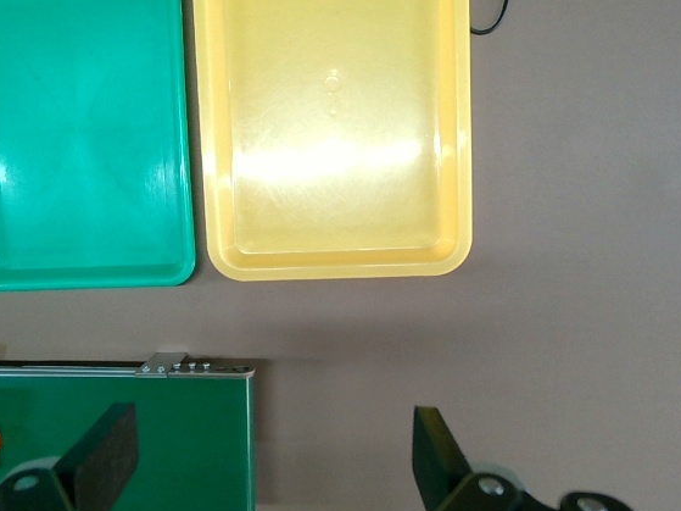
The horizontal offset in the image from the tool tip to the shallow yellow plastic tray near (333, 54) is 4 centimetres to the right.
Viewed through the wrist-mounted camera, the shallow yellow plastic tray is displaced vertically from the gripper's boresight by 22 centimetres up.
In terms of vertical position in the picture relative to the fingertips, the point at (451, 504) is further down.
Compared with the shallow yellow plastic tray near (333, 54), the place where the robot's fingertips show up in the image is lower.
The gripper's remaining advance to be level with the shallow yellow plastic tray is 34 centimetres.
